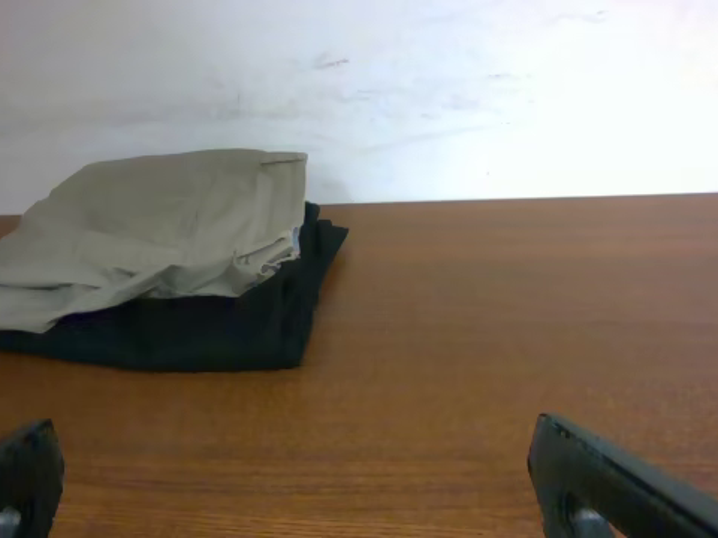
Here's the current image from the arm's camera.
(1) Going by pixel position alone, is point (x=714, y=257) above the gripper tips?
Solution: Yes.
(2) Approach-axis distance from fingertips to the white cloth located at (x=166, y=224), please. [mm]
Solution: 350 millimeters.
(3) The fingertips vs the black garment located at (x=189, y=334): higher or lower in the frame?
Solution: Lower.
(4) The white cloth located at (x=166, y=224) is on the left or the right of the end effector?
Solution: Left.
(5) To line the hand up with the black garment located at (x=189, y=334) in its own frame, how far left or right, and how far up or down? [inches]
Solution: 3.2 inches left, 5.1 inches down.
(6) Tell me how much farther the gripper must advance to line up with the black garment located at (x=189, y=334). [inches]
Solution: 9.2 inches.
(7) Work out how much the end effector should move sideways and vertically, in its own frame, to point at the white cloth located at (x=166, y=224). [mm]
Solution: 123 millimeters left, 87 millimeters down.
